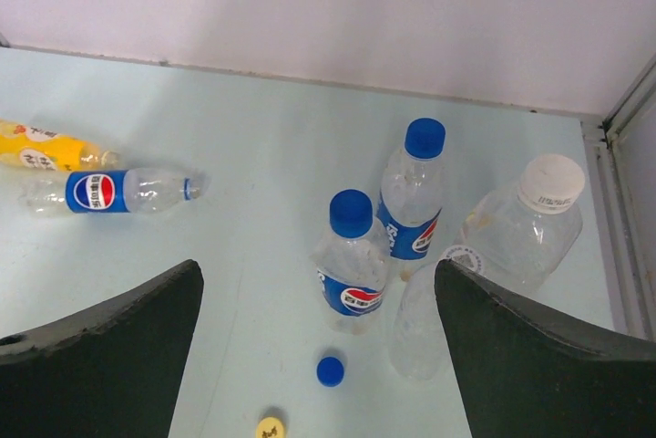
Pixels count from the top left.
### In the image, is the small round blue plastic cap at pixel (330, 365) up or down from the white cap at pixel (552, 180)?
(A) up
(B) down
B

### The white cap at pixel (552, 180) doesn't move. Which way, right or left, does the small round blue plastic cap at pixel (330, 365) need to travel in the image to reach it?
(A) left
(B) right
B

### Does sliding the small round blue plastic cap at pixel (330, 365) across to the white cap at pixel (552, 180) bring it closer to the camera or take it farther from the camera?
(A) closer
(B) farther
A

